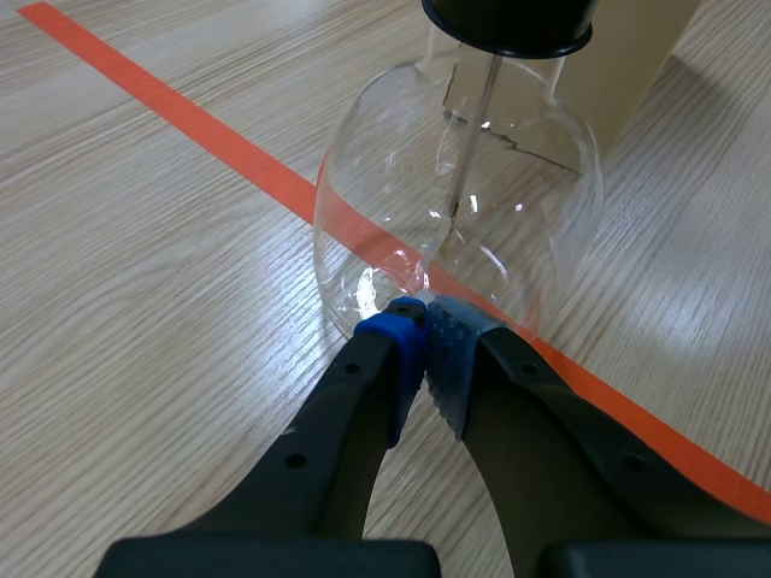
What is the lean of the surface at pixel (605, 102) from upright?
about 0°

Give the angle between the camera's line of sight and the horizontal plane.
about 55°

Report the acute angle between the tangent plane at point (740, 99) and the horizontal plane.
about 0°

